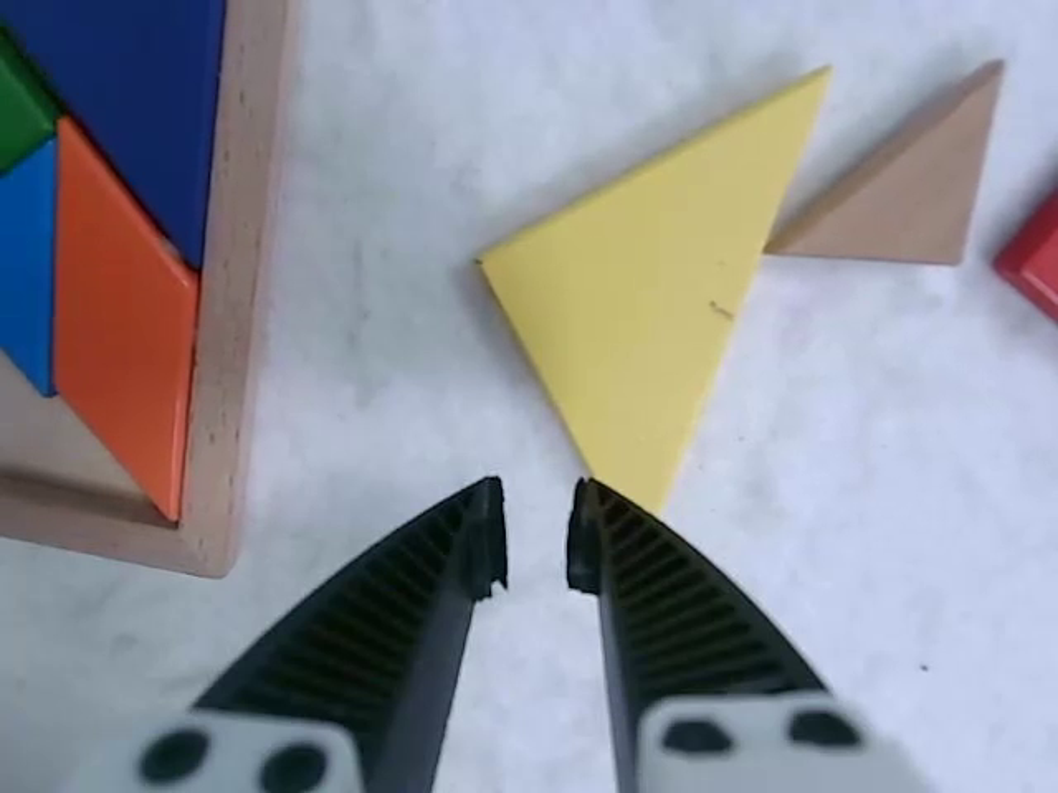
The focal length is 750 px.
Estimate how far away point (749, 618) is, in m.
0.090
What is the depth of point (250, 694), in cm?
8.3
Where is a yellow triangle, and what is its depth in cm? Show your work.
Position in the image: (622, 289)
Endpoints: (552, 216), (745, 291)
Size in pixels = √((745 − 552)² + (291 − 216)²) = 207 px
Physical size ≈ 3.7 cm
Depth = focal length × physical size ÷ size in pixels = 750 × 3.7 ÷ 207 = 13.4 cm
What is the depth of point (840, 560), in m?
0.154
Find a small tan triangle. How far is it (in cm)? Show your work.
Position in the image: (901, 207)
Endpoints: (878, 149), (962, 246)
Size in pixels = √((962 − 878)² + (246 − 149)²) = 128 px
Physical size ≈ 2.2 cm
Depth = focal length × physical size ÷ size in pixels = 750 × 2.2 ÷ 128 = 12.9 cm
